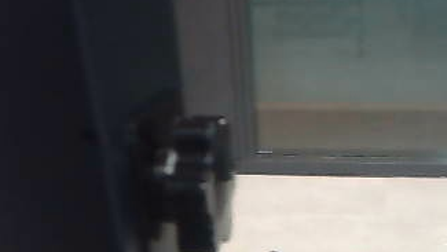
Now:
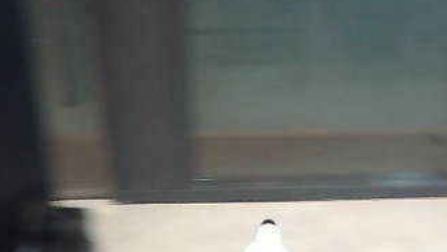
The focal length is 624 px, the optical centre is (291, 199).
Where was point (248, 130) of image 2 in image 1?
[311, 108]
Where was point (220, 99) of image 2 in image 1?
[284, 77]
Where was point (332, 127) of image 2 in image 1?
[397, 105]
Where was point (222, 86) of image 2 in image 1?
[286, 63]
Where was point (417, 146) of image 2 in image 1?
out of view
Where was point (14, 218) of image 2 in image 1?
[158, 120]
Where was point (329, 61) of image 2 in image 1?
[397, 37]
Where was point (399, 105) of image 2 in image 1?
out of view
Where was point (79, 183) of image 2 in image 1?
hidden
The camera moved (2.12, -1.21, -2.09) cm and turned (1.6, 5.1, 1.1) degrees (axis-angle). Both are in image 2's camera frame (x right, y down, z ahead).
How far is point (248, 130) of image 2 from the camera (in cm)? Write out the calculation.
Same point in image 1: (311, 108)
Lens distortion: small
Without the rotation = (311, 108) rotated by (-1.6, -5.1, -1.1) degrees = (254, 126)
Parallax in x = 254 - 248 = 6 px, too small to triangulate
Estimated depth ≈ 208.9 cm
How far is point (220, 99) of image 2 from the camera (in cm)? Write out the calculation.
Same point in image 1: (284, 77)
Lens distortion: small
Without the rotation = (284, 77) rotated by (-1.6, -5.1, -1.1) degrees = (226, 95)
Parallax in x = 226 - 220 = 6 px, too small to triangulate
Estimated depth ≈ 204.2 cm
